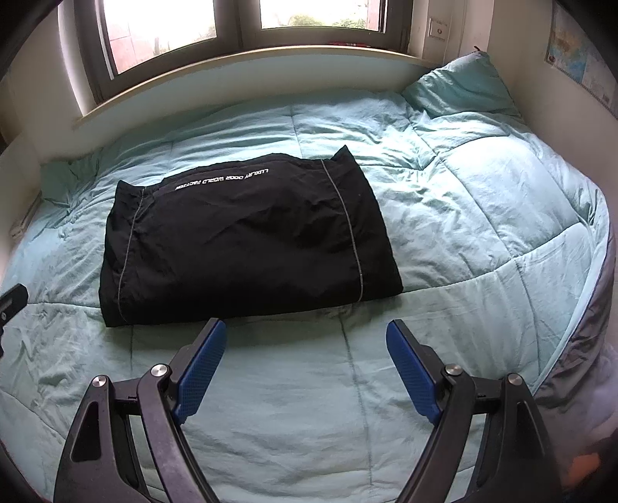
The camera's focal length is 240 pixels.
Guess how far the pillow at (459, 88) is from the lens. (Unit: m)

~0.470 m

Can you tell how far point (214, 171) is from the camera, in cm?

~39.5 cm

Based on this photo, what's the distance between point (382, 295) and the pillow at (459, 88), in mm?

~675 mm

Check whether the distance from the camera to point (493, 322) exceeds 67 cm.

No

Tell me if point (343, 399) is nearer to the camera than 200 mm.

No

